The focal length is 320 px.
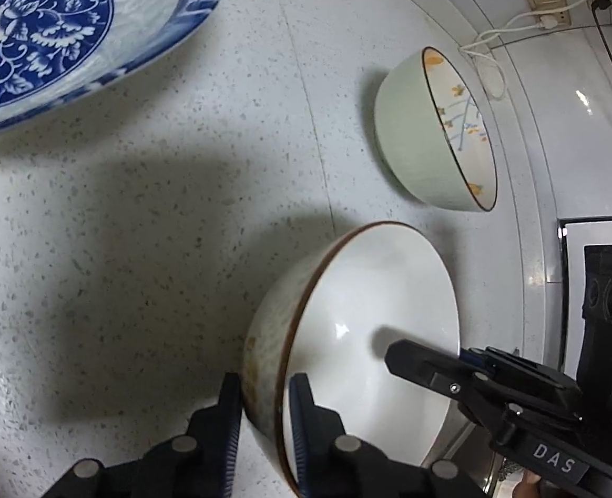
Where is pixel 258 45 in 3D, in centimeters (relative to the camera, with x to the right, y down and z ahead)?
(-2.5, -13.1, 17.5)

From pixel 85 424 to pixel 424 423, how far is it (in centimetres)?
18.6

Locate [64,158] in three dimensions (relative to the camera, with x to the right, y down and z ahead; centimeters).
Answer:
(-9.7, -4.2, 10.3)

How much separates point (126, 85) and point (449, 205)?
221 mm

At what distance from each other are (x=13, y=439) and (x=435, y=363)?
211 mm

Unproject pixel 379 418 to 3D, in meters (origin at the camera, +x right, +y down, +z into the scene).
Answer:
(0.047, 0.101, 0.173)

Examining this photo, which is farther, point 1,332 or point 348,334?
point 348,334

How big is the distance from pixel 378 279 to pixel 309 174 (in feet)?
0.234

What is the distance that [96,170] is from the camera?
112 mm

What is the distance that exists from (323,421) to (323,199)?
0.133 meters

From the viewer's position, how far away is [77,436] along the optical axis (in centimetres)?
8.9

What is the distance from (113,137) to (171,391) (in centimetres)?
11.6

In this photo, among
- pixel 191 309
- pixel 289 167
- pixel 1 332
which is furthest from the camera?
pixel 289 167

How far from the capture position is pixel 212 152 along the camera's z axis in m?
0.148

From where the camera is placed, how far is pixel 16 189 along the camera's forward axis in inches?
3.41

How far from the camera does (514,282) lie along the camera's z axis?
478 mm

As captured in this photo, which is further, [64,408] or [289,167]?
[289,167]

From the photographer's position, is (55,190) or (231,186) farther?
(231,186)

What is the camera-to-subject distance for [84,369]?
98 mm

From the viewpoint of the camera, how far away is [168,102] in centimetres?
13.6

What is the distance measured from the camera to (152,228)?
0.126m

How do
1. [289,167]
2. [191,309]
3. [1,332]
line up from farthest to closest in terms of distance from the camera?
[289,167] → [191,309] → [1,332]

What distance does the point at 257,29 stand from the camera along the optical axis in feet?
0.577
